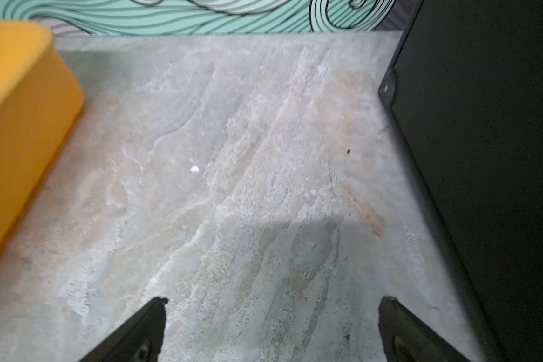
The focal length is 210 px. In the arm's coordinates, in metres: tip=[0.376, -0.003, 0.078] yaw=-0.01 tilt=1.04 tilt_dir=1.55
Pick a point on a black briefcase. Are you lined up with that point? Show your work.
Black briefcase: pixel (487, 132)
Going straight down, the gripper lands at: (268, 321)
Offset right in the picture: about 0.139 m
Offset up in the picture: about 0.094 m
Picture right, in the arm's axes = (cos(yaw), sin(yaw)) = (cos(-0.01), sin(-0.01)) = (1.000, -0.010)
Picture up, in the arm's axes = (-sin(yaw), cos(yaw)) = (0.010, 1.000)
Move = offset right * picture right + offset up * picture up = 0.139 * (1.000, -0.010) + 0.094 * (0.010, 1.000) = (0.140, 0.093) m
Goal = tip + move = (0.376, -0.003) + (0.140, 0.093) = (0.516, 0.090) m
Length of the move = sqrt(0.140^2 + 0.093^2) = 0.168 m
Lined up (within 0.02 m)? 0.168 >= 0.02, so no
